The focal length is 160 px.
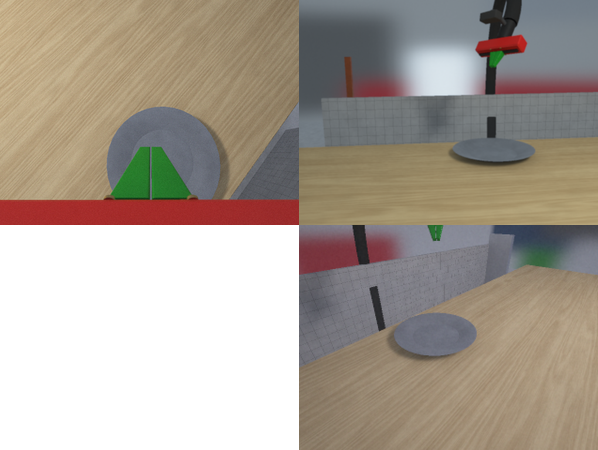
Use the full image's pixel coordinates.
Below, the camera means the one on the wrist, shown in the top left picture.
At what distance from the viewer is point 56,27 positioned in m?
0.485

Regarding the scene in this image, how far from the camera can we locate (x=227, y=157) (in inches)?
14.14

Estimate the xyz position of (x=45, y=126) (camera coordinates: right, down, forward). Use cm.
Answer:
(-26.6, 3.5, 41.2)

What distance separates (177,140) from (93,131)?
205mm

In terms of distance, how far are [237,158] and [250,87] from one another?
0.570 ft

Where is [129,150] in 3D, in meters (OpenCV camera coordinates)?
(-0.047, 0.087, 0.374)

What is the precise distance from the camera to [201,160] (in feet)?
1.157

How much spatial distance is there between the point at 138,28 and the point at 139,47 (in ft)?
0.207

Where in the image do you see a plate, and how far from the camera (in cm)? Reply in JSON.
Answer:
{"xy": [176, 143], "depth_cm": 37.1}

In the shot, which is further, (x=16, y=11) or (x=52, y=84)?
(x=16, y=11)

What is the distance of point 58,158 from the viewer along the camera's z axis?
0.389m

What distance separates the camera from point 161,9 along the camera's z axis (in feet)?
1.542

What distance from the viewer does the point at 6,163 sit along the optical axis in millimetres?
397

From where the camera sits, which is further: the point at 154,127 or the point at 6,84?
the point at 6,84

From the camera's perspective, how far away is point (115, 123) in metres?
0.399

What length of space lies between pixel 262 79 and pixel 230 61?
8.5 centimetres

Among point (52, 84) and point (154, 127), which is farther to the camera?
point (52, 84)

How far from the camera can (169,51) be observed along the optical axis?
0.435m
